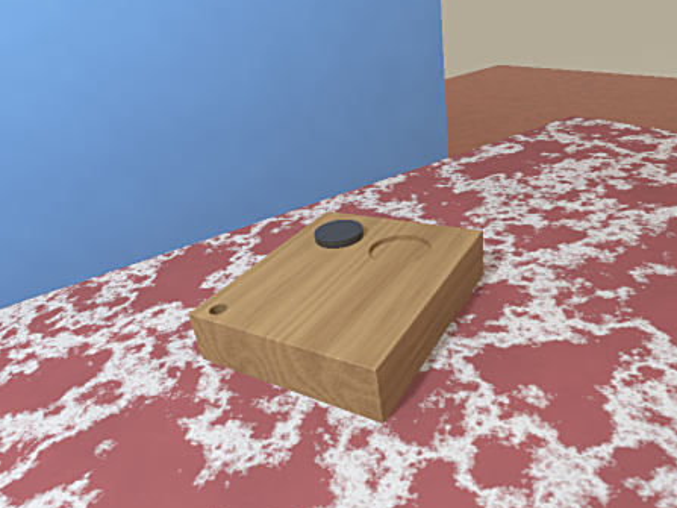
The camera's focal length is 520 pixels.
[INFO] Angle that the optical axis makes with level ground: 28°
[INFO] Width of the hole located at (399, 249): 0.05 metres
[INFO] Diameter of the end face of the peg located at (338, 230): 0.04 metres
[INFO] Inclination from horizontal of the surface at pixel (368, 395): 90°
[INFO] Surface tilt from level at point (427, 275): 0°
